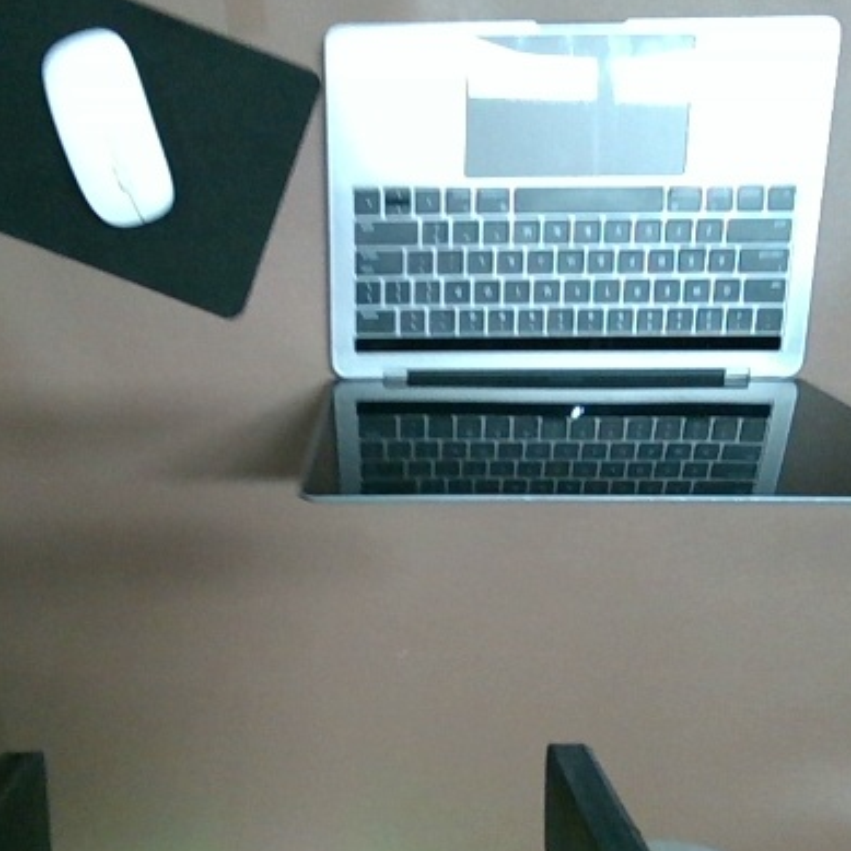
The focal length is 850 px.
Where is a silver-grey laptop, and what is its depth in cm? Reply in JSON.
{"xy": [574, 208], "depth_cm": 52.1}
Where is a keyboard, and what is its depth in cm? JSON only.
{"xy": [558, 267], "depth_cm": 52.9}
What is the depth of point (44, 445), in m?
0.577
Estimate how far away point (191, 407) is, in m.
0.566
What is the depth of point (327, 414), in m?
0.492
